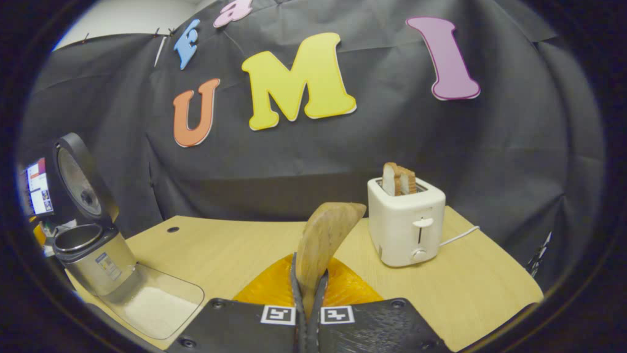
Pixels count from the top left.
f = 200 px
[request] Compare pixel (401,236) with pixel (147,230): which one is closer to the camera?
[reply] pixel (401,236)
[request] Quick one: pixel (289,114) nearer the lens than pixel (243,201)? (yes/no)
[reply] yes
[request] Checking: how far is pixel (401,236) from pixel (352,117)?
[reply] ~14.2 in
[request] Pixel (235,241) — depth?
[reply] ~21.3 in
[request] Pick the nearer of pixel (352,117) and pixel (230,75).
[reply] pixel (352,117)
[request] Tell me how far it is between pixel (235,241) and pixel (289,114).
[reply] ~18.2 in
